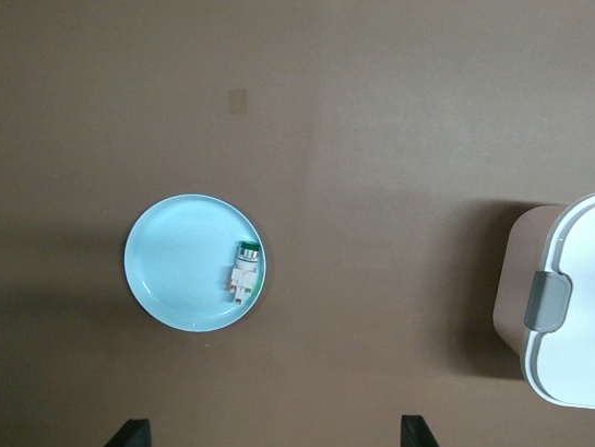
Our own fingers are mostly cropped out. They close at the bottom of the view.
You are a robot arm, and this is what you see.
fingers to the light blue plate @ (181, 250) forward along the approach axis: 41 cm
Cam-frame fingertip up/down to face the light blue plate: Up
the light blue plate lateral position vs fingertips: Left by 16 cm
